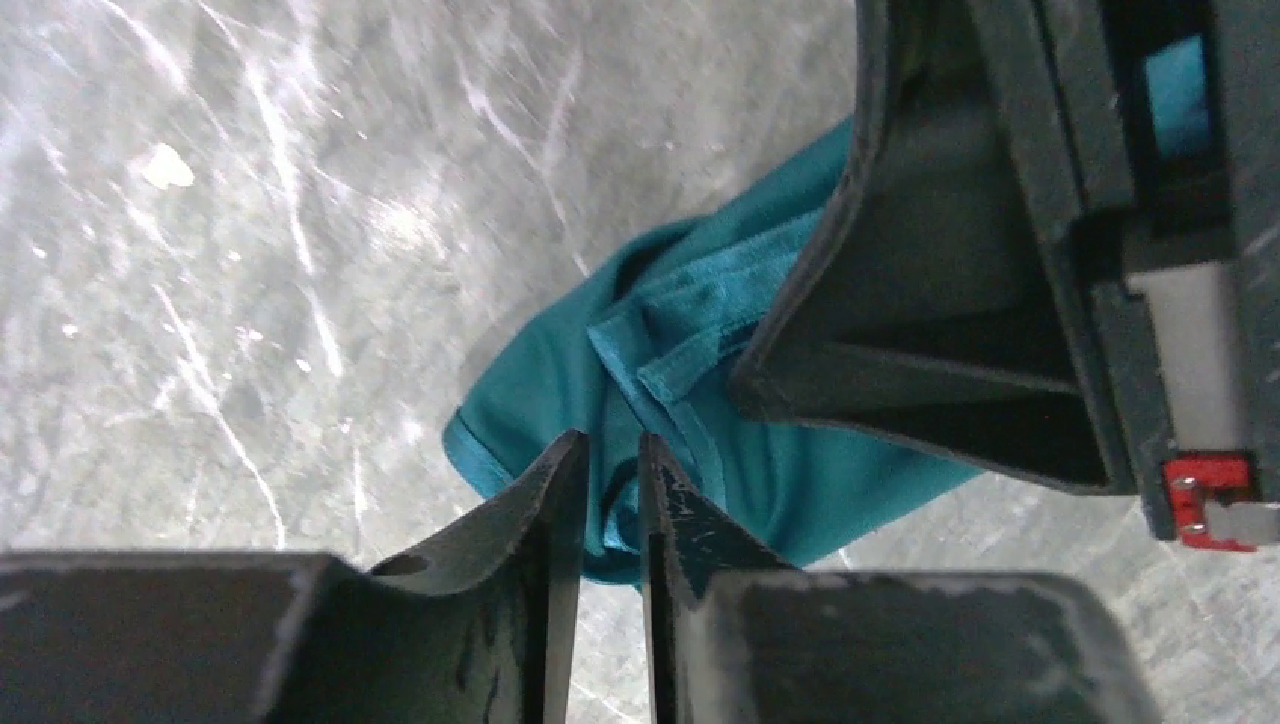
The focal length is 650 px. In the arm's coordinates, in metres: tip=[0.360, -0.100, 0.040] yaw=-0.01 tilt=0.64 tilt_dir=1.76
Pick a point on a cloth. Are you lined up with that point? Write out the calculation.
Cloth: at (615, 365)
Spot straight below the gripper: (617, 432)
Error right in the image ≈ 0.000 m
Error up in the image ≈ 0.017 m
Image right, in the arm's axes = (cos(yaw), sin(yaw)) = (cos(-0.01), sin(-0.01)) = (1.000, -0.010)
Image up, in the arm's axes = (-sin(yaw), cos(yaw)) = (0.010, 1.000)
Move = error right × image right + error up × image up = 0.000 × (1.000, -0.010) + 0.017 × (0.010, 1.000) = (0.000, 0.017) m
New position = tip + move = (0.360, -0.100) + (0.000, 0.017) = (0.360, -0.083) m
Distance to move = √(0.000² + 0.017²) = 0.017 m
Lined up (within 0.02 m)? 0.017 < 0.02, so yes
